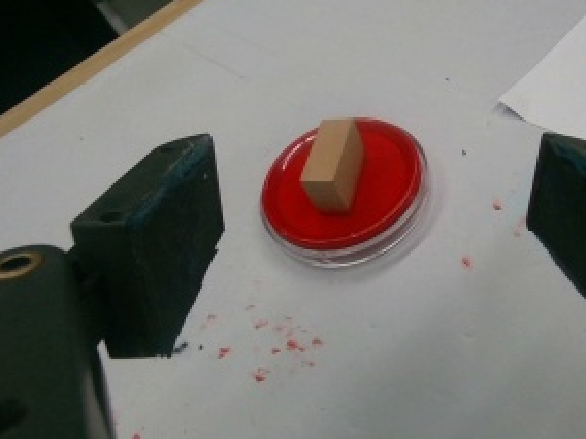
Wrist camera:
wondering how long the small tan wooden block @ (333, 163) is Approx. 4.0 cm
